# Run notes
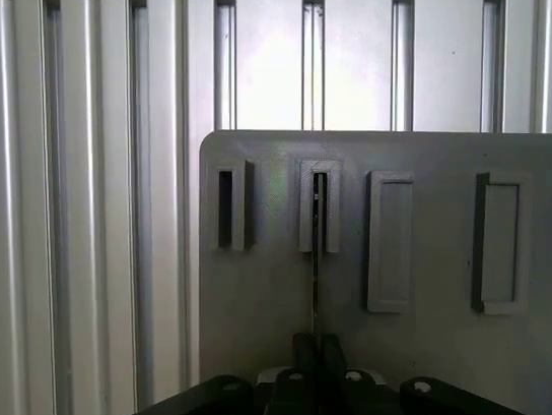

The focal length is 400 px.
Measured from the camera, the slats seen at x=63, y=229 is 190 mm away.
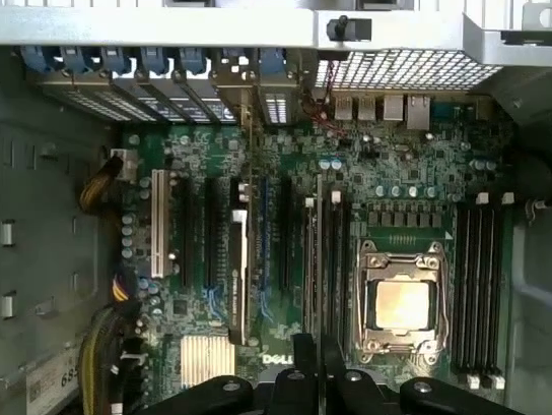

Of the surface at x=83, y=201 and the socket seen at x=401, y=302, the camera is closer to the surface at x=83, y=201.
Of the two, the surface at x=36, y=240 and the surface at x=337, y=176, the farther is the surface at x=337, y=176.
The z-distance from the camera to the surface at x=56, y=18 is 178 mm.
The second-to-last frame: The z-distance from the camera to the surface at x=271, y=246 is 174 mm.
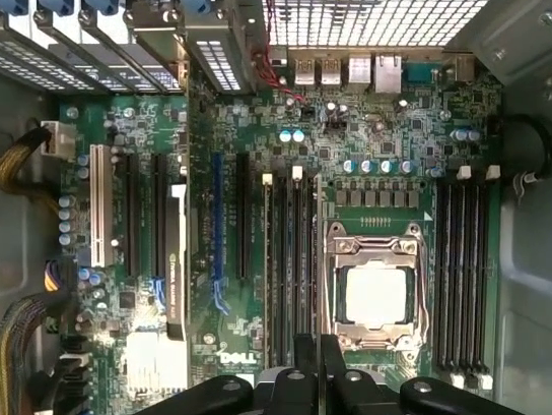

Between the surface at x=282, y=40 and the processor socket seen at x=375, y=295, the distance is 181 mm.
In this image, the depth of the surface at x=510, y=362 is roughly 271 mm.
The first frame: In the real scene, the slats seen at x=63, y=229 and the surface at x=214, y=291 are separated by 79 mm, point to point.
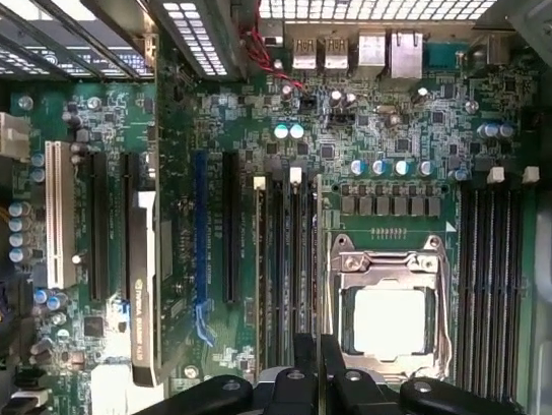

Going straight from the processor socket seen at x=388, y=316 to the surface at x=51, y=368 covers 212 mm.
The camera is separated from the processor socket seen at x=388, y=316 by 236 mm.
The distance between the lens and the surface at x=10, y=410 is 232 mm.
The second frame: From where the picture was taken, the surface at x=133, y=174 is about 325 mm away.
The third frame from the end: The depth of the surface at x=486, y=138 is 322 mm.
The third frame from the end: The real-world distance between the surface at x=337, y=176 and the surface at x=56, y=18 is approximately 215 mm.
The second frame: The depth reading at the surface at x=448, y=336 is 322 mm.
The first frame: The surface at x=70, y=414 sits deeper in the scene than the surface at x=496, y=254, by 28 mm.
